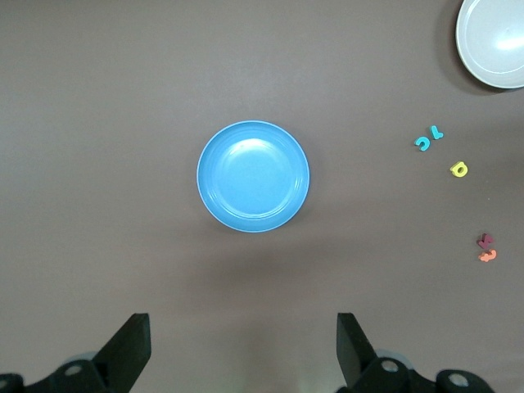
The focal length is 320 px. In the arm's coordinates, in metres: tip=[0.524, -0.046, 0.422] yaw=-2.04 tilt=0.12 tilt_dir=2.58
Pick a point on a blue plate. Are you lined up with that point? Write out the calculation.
Blue plate: pixel (254, 169)
Spot straight below the gripper: (261, 186)
Gap right in the image ≈ -0.012 m
Gap up in the image ≈ 0.030 m
Image right, in the arm's axes = (cos(yaw), sin(yaw)) = (cos(-2.04), sin(-2.04)) = (-0.452, -0.892)
Image up, in the arm's axes = (-sin(yaw), cos(yaw)) = (0.892, -0.452)
Move = gap right * image right + gap up * image up = -0.012 * (-0.452, -0.892) + 0.030 * (0.892, -0.452) = (0.032, -0.003) m
New position = tip + move = (0.524, -0.046) + (0.032, -0.003) = (0.556, -0.049) m
Length of the move = sqrt(0.032^2 + (-0.003)^2) = 0.032 m
Lined up (within 0.02 m)? 0.032 >= 0.02, so no
